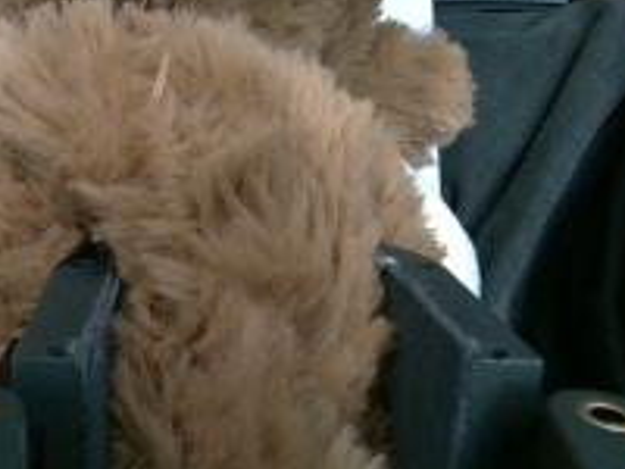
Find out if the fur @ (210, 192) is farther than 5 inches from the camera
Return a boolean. False
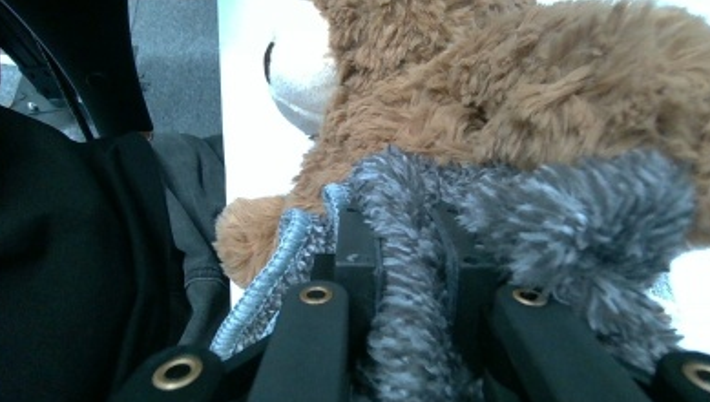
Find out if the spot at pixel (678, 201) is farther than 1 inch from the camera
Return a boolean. True
